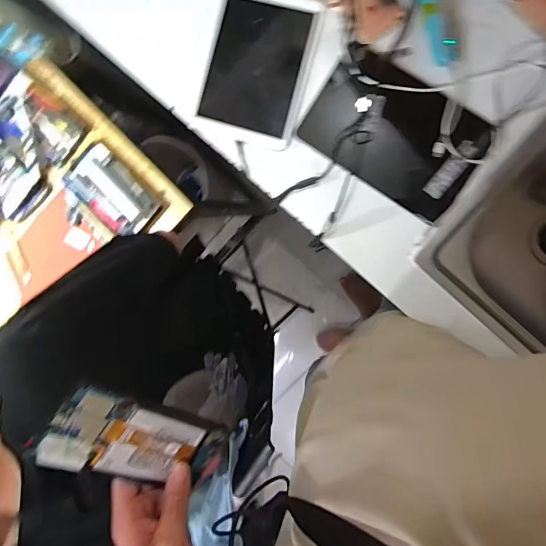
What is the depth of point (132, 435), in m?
0.371
